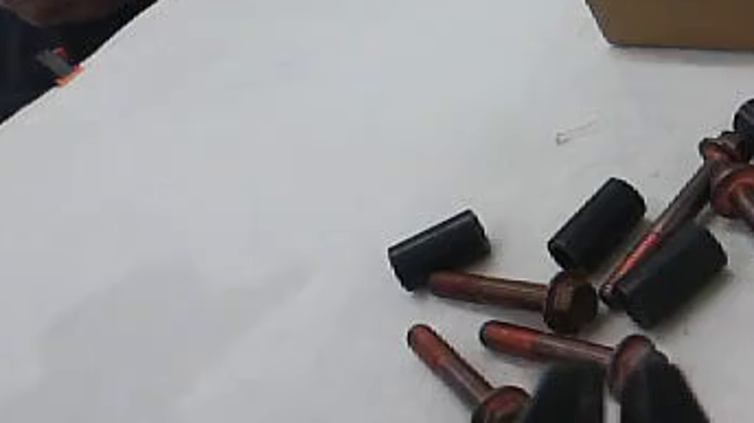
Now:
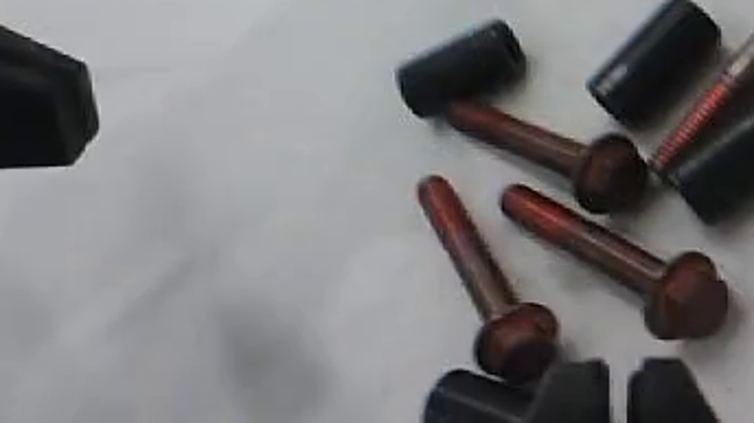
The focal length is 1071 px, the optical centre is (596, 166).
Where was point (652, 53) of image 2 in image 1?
[597, 216]
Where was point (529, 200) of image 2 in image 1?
[503, 328]
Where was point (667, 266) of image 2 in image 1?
[619, 345]
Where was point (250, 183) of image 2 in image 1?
[252, 355]
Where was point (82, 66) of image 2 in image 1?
moved
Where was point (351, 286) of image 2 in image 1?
[352, 414]
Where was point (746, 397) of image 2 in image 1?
out of view
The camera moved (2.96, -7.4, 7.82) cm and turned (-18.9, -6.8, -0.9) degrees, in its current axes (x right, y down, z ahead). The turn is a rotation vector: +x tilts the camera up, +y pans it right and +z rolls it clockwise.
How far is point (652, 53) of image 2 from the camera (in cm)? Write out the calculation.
In image 1: (597, 216)
Lens distortion: small
Corrected for the turn = (597, 216) rotated by (18.9, 6.8, 0.9) degrees = (731, -146)
Shift in y = -146 − 53 = -199 px
Pixels from centre = -146 − 166 = -312 px
Depth = (focal length × move down − pixels from centre × move ahead) / shift = (1071 × (-7.4) − (-312) × 7.82) / (-199) = (-7925.4 − (-2439.84)) / (-199) = -5485.56 / (-199) = 27.6 cm
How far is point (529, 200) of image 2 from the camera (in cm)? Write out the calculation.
In image 1: (503, 328)
Lens distortion: small
Corrected for the turn = (503, 328) rotated by (18.9, 6.8, 0.9) degrees = (632, -29)
Shift in y = -29 − 200 = -229 px
Pixels from centre = -29 − 166 = -195 px
Depth = (focal length × move down − pixels from centre × move ahead) / shift = (1071 × (-7.4) − (-195) × 7.82) / (-229) = (-7925.4 − (-1524.9)) / (-229) = -6400.5 / (-229) = 27.9 cm
